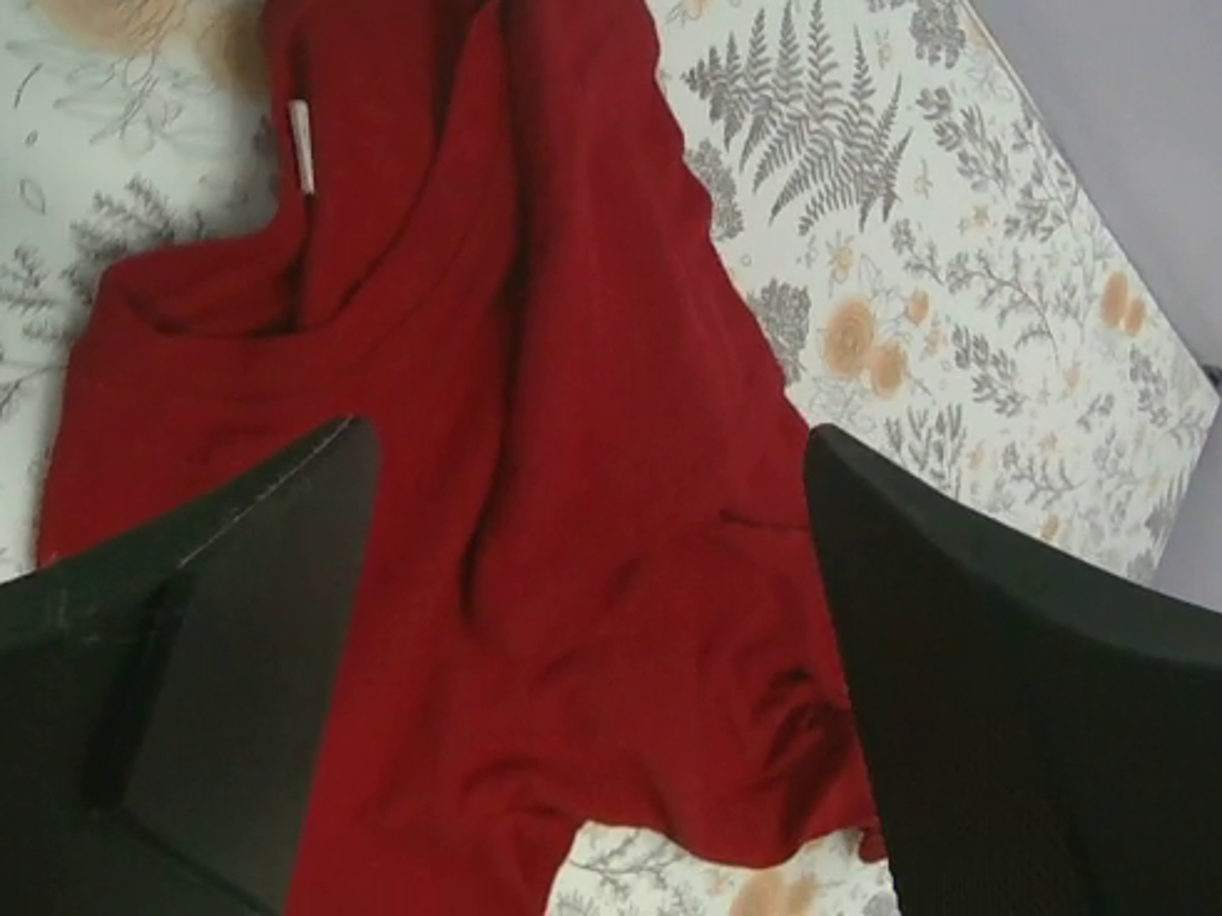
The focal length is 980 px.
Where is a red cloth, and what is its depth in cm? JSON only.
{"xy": [591, 630], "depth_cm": 40.1}
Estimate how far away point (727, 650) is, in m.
0.450
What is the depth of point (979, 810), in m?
0.080
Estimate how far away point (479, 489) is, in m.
0.353
